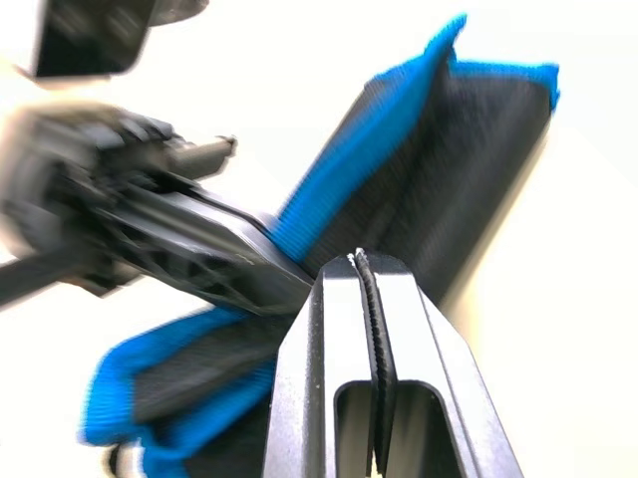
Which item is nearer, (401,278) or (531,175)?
(401,278)

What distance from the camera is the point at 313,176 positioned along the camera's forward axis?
119mm

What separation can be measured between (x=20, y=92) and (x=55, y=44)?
20 mm

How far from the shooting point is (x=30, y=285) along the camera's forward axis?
0.11 meters

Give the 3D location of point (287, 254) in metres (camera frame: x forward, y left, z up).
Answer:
(0.122, 0.010, -0.006)

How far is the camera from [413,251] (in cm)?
12.0

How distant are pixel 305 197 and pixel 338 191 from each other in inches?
0.42

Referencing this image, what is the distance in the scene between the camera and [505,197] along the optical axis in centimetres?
12.4

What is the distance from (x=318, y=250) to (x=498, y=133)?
6.8cm

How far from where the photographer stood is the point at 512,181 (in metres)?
0.12

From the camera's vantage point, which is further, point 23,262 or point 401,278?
point 23,262

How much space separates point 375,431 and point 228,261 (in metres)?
0.06

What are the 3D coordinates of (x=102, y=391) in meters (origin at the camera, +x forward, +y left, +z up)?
(0.107, 0.061, -0.044)

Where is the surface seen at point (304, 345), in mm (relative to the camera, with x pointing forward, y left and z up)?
(66, 3, -18)

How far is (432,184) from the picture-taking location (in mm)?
126

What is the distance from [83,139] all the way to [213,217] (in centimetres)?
4.3

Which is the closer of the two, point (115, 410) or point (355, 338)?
point (355, 338)

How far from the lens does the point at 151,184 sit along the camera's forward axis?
0.13m

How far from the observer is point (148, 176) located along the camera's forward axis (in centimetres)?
12.7

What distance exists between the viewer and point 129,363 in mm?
114

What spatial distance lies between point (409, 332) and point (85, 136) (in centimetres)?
10.6
